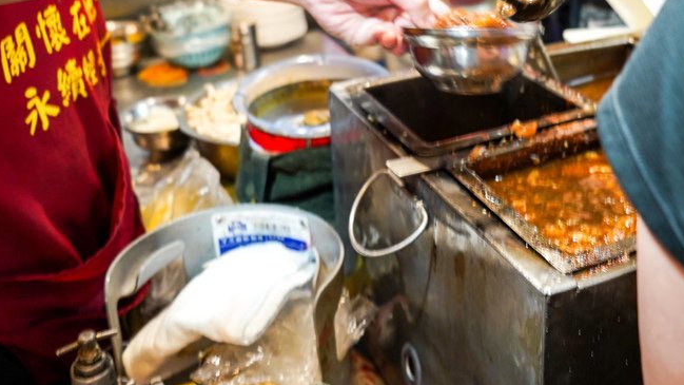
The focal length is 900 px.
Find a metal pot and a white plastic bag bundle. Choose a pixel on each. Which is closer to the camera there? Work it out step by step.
Metal pot: pixel (295, 100), depth ~ 109.5 cm
White plastic bag bundle: pixel (221, 307), depth ~ 66.3 cm
Compare the depths: 66.3 < 109.5
Closer: white plastic bag bundle
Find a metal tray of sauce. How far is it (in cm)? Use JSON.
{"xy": [554, 194], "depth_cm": 74.7}
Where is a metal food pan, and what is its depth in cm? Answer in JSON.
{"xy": [465, 114], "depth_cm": 90.5}
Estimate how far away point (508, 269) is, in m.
0.605
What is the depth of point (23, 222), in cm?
68.9
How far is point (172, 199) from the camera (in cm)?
97.9
